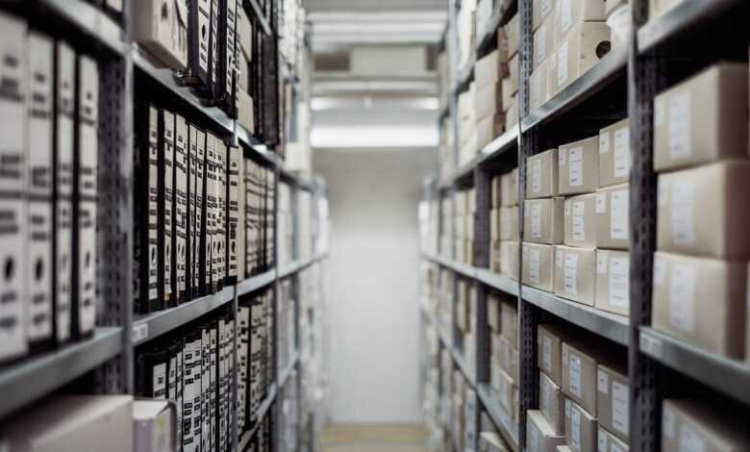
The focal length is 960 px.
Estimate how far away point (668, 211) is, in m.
1.211
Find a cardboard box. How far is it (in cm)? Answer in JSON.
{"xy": [702, 118], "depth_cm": 113.3}
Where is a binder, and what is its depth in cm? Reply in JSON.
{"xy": [40, 193], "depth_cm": 100.5}
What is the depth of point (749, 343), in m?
1.045
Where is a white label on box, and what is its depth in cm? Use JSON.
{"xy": [682, 295], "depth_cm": 116.7}
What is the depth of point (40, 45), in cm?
101.0
